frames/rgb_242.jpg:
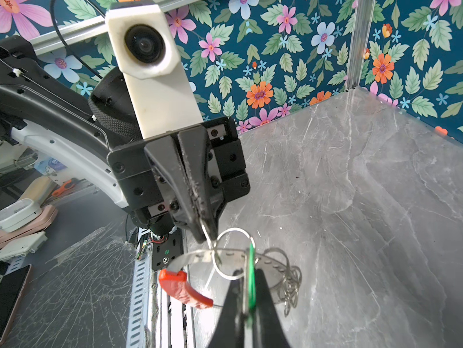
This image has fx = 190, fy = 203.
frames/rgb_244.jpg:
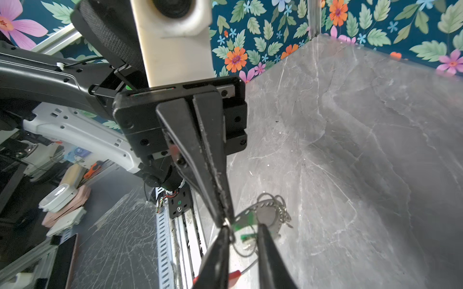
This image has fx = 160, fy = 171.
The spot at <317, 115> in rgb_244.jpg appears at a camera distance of 47.4 cm.
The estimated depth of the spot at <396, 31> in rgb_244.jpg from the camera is 47.9 cm.
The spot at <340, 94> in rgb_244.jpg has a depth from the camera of 48.8 cm.
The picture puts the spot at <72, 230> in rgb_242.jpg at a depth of 61.9 cm.
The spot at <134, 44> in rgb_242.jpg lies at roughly 11.7 cm from the camera.
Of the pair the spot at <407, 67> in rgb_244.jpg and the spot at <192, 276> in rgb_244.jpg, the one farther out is the spot at <407, 67> in rgb_244.jpg.
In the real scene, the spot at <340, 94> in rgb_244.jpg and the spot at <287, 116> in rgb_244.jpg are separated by 16.5 cm, point to point.
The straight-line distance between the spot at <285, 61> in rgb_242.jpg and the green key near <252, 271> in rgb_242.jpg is 71.8 cm.
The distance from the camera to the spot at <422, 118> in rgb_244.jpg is 36.9 cm.
